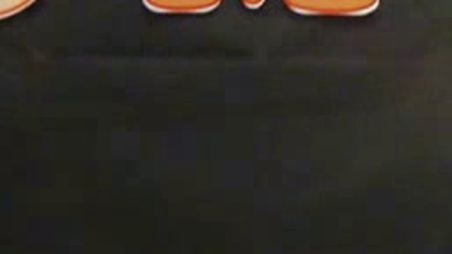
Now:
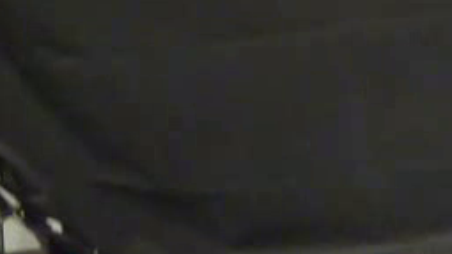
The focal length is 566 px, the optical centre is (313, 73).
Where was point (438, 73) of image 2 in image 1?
out of view
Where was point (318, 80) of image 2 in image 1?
out of view
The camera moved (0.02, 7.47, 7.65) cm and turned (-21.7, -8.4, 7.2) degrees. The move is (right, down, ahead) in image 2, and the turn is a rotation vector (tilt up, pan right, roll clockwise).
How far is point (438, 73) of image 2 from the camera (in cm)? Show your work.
Match in image 1: out of view, so can't triangulate
Depth ≈ 93.9 cm
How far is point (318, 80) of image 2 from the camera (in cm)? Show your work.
Match in image 1: out of view, so can't triangulate
Depth ≈ 92.9 cm
